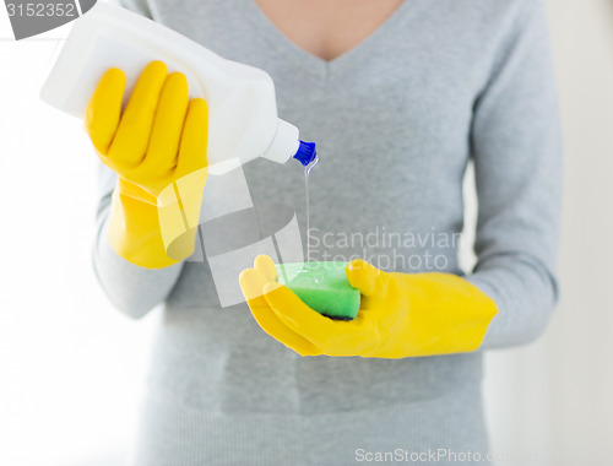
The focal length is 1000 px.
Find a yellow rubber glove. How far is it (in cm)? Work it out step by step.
Position in the image: (379, 314)
Endpoints: (249, 307), (489, 319)
Size in pixels = sqrt((489 - 249)^2 + (319 - 307)^2) = 240 px
Actual size: about 22.8 cm
Depth = focal length * actual size / size in pixels = 1000 * 22.8 / 240 = 95.0 cm
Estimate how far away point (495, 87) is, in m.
1.210
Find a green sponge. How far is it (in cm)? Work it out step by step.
Position in the image: (321, 287)
Endpoints: (277, 265), (358, 308)
Size in pixels = sqrt((358 - 277)^2 + (308 - 265)^2) = 92 px
Actual size: about 8.4 cm
Depth = focal length * actual size / size in pixels = 1000 * 8.4 / 92 = 91.3 cm
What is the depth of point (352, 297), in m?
0.905
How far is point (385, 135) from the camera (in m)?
1.155
